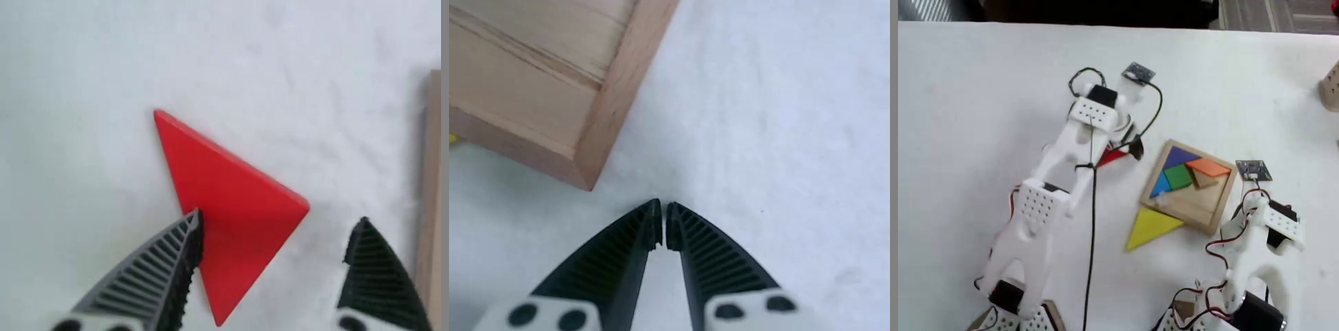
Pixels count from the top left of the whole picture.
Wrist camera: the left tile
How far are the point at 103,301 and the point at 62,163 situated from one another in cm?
7.1

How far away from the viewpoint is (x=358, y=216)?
0.13 meters

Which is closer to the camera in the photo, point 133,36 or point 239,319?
point 133,36

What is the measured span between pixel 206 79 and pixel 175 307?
0.08 meters

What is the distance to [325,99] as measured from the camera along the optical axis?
0.12 m

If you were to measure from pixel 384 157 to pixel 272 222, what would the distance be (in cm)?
5.2

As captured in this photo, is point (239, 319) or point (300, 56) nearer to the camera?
point (300, 56)

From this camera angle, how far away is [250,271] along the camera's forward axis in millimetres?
130

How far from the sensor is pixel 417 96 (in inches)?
4.62

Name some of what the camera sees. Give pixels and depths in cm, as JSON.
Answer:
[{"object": "red triangle", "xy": [227, 200], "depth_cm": 12.1}]

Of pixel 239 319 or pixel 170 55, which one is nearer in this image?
pixel 170 55

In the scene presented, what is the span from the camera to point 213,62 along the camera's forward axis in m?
0.12

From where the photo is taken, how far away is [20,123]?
0.417ft

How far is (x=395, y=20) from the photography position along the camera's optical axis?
11.1 centimetres

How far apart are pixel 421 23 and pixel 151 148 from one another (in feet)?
0.36

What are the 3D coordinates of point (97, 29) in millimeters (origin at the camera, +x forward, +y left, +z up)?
(116, 45, 51)

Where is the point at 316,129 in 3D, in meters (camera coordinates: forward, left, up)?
(0.122, -0.038, 0.014)

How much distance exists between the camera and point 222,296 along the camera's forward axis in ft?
0.45
